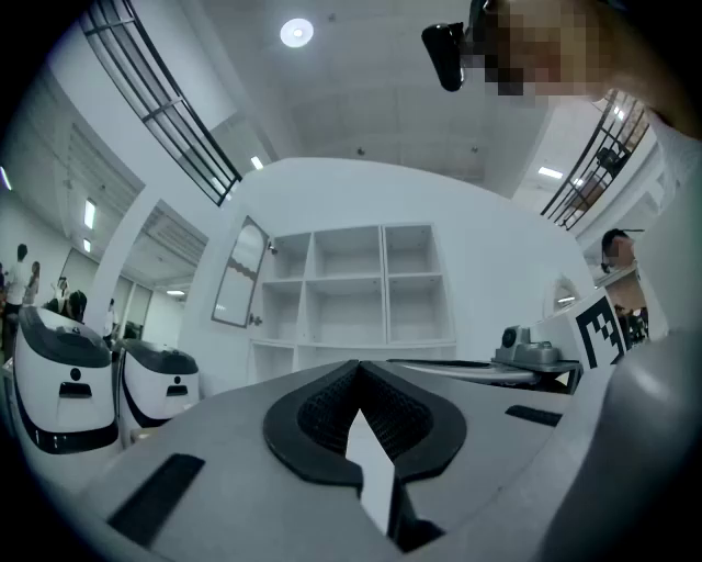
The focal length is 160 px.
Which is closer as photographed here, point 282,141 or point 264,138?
point 264,138

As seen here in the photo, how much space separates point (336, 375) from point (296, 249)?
1134mm

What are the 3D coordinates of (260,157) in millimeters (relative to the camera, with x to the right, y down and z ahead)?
(-2062, -2680, 2830)

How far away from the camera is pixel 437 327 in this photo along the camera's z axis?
0.780 metres

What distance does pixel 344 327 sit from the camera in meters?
0.932

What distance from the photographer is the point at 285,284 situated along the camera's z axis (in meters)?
0.884

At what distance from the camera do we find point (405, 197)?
1282 millimetres

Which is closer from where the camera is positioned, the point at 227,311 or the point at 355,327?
the point at 227,311

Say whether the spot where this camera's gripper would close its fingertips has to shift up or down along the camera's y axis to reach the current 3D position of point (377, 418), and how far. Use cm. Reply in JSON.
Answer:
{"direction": "down", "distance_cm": 3.1}

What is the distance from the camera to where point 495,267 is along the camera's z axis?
0.902 meters

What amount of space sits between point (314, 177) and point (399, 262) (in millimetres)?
1424

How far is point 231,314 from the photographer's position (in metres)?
0.650

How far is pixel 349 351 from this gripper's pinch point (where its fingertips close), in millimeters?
837

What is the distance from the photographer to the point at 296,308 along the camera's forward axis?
101.9cm

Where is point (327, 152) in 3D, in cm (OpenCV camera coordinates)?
(-71.3, -329.8, 360.1)

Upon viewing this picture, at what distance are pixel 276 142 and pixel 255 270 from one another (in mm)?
3597

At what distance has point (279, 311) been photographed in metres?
1.011

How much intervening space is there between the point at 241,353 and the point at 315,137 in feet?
15.172

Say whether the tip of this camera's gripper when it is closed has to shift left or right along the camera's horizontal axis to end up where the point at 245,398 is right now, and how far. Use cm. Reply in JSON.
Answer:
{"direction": "left", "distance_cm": 5.7}

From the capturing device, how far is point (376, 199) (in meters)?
1.317

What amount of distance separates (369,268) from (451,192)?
1039mm

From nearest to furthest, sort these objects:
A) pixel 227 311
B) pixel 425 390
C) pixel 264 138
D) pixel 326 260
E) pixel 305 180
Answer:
pixel 425 390
pixel 227 311
pixel 326 260
pixel 305 180
pixel 264 138

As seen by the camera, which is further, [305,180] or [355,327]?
[305,180]

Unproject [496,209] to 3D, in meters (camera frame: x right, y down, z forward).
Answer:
(1.198, -0.606, 1.090)

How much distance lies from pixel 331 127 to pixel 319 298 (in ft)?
13.921

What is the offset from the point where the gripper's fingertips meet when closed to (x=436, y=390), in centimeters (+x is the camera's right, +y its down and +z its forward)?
(3.0, -0.1, -4.4)

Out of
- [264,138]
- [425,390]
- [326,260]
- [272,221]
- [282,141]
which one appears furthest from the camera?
[282,141]
